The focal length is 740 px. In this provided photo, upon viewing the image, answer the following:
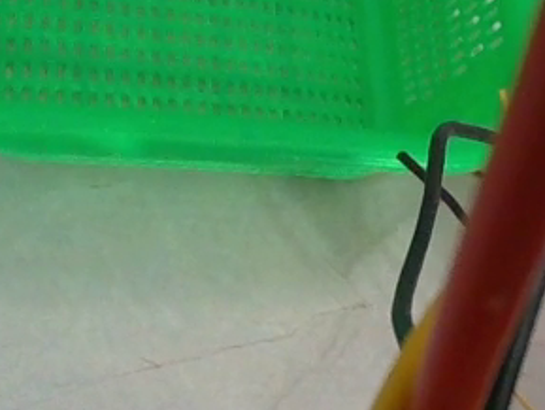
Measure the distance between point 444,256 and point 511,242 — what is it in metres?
0.322

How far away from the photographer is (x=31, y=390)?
291mm

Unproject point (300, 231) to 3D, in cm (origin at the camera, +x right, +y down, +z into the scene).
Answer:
(1.4, 1.2, 34.4)

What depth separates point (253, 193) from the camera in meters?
0.345

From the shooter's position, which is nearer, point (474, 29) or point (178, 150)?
point (178, 150)

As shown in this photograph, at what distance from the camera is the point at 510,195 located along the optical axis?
0.044 m

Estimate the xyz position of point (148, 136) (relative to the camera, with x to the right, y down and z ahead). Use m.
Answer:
(-0.037, -0.020, 0.234)

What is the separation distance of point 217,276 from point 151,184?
0.163 ft

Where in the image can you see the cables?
(527, 233)

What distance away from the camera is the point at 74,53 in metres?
0.341

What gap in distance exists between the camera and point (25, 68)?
0.336 m

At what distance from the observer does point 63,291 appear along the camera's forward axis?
308mm

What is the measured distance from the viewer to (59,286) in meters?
0.308

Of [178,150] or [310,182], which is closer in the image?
[178,150]

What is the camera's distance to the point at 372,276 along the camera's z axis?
0.344 metres

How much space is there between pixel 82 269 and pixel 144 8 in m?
0.127

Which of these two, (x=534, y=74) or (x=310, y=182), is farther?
(x=310, y=182)

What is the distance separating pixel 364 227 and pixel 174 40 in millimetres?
124
